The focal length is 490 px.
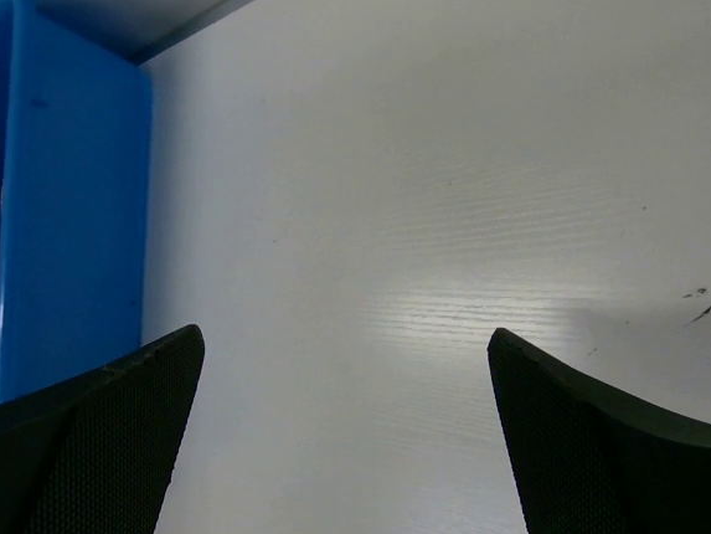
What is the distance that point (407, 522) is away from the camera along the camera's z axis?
1.080ft

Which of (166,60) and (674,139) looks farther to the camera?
(166,60)

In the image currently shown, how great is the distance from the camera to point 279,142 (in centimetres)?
43.2

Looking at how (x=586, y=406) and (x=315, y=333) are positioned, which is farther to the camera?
(x=315, y=333)

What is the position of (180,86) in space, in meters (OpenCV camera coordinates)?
(-0.191, -0.197, 0.536)

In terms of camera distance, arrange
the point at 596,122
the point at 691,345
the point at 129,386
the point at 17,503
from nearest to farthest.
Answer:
the point at 17,503
the point at 129,386
the point at 691,345
the point at 596,122

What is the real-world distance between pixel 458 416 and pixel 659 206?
17.0cm

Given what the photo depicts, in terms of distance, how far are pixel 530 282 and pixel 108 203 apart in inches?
16.95

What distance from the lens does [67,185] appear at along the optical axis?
18.47 inches

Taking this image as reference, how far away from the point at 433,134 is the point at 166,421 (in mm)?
271

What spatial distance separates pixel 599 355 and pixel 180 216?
1.384 ft

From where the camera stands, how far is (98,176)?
49.9cm

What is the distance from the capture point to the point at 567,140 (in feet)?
0.924

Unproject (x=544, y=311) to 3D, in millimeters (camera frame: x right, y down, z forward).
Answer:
(111, 26, 284)

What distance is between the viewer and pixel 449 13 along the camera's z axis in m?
0.335

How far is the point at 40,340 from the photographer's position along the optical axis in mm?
442

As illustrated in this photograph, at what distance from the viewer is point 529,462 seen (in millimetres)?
111

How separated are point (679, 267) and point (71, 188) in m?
0.501

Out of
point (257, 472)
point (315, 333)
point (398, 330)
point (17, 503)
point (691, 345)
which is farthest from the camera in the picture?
point (257, 472)

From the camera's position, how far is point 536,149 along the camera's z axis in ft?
0.959

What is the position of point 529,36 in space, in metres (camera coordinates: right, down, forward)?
(0.108, -0.143, 0.300)

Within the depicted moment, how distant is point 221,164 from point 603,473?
46.0 cm
